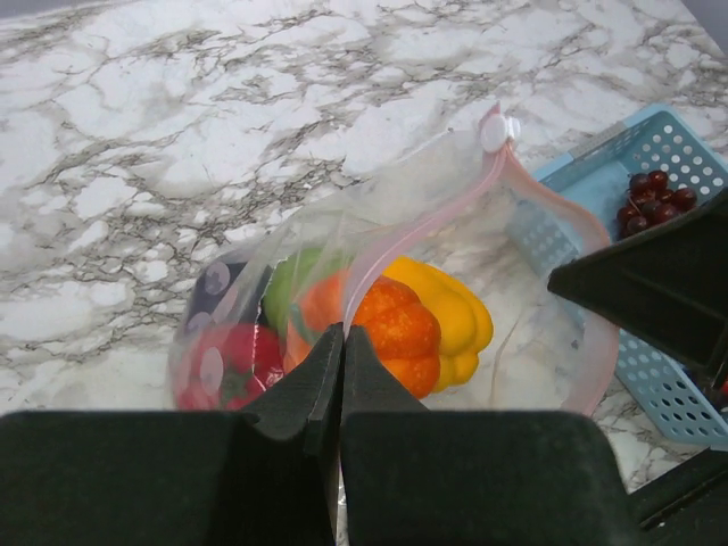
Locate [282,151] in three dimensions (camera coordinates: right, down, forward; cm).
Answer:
(-9.2, -13.7, 48.3)

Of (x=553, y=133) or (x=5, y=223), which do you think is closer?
(x=5, y=223)

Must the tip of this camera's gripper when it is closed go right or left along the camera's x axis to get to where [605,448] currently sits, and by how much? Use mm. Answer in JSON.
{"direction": "right", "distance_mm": 24}

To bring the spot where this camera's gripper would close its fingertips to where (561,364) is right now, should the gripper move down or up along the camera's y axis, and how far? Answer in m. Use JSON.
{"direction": "down", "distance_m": 0.067}

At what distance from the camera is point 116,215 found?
1.422 feet

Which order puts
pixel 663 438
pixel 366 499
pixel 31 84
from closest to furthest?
pixel 366 499
pixel 663 438
pixel 31 84

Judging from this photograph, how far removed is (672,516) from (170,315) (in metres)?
0.499

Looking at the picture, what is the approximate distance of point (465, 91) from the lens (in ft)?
1.796

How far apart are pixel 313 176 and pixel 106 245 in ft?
0.701

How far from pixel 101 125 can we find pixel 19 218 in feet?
0.410

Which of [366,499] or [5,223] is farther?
[5,223]

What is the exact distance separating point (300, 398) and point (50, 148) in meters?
0.503

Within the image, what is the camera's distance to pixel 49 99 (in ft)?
1.535

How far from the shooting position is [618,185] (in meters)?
0.524

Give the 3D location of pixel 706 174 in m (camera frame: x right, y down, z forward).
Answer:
(0.356, -0.109, 0.463)

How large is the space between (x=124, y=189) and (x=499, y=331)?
403 millimetres

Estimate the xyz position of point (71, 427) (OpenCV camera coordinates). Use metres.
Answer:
(-0.022, 0.011, 0.033)

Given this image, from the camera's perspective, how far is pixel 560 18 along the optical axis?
2.023 feet

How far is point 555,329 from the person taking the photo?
0.455 meters

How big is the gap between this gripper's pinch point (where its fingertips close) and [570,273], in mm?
131

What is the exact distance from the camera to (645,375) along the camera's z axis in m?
0.405

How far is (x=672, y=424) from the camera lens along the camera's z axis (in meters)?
0.406

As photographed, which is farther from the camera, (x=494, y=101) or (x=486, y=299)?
(x=494, y=101)

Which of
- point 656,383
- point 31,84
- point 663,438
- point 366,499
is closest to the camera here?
point 366,499

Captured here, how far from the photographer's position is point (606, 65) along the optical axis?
598mm

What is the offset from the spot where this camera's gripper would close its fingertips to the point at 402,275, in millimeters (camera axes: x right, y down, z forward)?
(28, -20, 125)

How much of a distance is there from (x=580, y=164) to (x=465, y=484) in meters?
0.500
